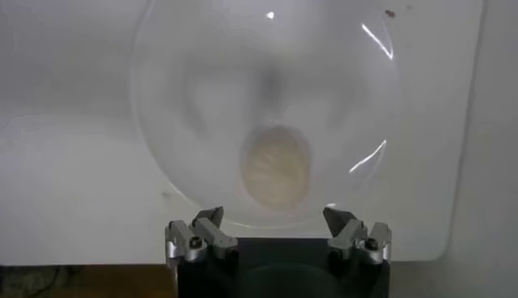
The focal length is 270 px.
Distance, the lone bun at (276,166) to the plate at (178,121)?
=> 13 cm
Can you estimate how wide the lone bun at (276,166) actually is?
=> 9 cm
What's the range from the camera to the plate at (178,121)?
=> 30 cm
